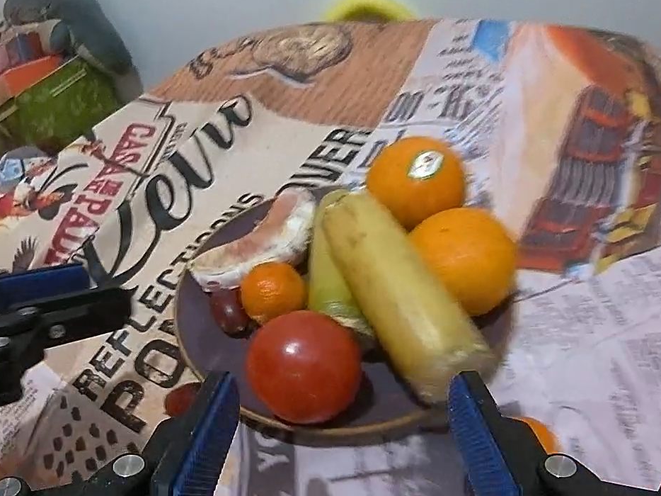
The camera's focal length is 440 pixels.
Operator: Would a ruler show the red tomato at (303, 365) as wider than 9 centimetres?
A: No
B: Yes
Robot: A
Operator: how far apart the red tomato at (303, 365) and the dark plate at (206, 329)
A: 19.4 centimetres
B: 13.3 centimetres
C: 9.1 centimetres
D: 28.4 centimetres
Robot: C
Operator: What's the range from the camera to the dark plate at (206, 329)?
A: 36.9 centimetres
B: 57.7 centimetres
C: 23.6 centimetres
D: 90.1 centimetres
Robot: C
